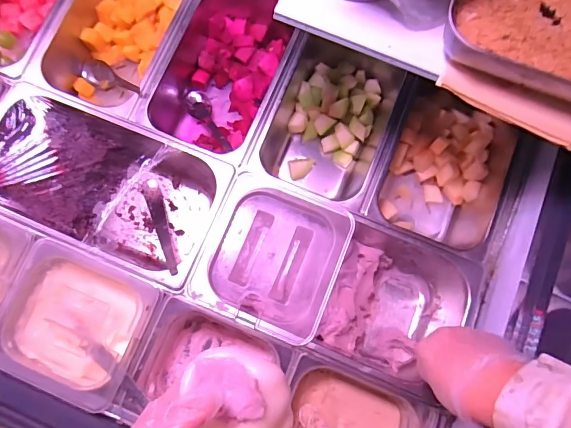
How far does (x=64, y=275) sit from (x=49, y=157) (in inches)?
6.33

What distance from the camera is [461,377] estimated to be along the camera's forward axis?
0.362m

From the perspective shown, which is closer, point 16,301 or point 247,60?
point 16,301

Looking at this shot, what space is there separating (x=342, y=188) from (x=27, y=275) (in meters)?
0.439

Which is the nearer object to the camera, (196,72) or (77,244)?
(77,244)

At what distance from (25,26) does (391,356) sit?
2.435 ft

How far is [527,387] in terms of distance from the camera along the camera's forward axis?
0.320 meters

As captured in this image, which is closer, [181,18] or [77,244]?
[77,244]

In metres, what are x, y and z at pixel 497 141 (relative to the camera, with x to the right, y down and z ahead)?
(0.297, -0.102, 0.606)

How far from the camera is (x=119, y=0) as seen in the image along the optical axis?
0.599 metres

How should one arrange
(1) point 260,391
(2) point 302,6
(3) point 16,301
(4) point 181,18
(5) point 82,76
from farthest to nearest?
(5) point 82,76 > (4) point 181,18 > (3) point 16,301 > (2) point 302,6 > (1) point 260,391

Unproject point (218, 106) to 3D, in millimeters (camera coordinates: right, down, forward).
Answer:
(-106, -169, 643)

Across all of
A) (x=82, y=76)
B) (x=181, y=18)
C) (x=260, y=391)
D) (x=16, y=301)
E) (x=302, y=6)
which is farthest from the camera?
(x=82, y=76)

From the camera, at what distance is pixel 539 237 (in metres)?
0.467

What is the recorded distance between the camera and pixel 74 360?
0.485 meters

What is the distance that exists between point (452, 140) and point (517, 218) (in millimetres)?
140

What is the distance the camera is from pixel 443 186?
59.9cm

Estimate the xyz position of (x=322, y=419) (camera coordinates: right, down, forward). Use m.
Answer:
(0.046, 0.262, 0.521)

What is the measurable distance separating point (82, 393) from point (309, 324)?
26.9 cm

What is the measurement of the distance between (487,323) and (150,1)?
63.8cm

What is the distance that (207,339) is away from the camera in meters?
0.569

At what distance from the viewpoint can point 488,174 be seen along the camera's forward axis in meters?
0.581

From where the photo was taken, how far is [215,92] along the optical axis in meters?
0.648
